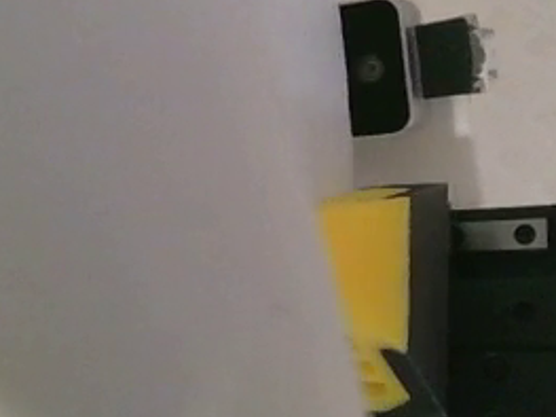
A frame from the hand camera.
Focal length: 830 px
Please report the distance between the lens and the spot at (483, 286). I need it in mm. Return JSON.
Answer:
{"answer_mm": 226}
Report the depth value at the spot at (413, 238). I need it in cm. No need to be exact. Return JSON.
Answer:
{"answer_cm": 19}
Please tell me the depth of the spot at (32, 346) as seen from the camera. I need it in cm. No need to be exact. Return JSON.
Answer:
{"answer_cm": 10}
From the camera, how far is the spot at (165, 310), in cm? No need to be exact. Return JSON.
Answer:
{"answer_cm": 10}
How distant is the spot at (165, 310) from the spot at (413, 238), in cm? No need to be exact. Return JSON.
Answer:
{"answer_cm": 10}
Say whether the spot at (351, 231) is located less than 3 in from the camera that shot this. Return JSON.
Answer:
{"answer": false}
